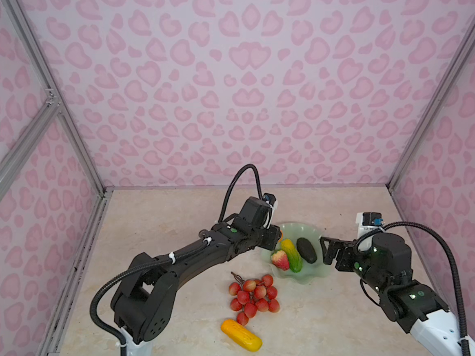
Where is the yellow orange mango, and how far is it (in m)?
(240, 334), 0.829 m
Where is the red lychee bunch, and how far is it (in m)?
(250, 297), 0.896 m
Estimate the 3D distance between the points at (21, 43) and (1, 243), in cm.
53.0
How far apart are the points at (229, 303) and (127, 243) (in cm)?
42.7
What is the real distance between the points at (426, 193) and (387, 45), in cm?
52.5
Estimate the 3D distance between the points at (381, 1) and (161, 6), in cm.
57.1
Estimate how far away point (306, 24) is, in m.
0.84
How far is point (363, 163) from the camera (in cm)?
119.8
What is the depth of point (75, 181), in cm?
110.5
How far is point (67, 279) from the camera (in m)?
1.03
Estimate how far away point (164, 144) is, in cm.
111.8
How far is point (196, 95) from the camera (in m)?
0.98
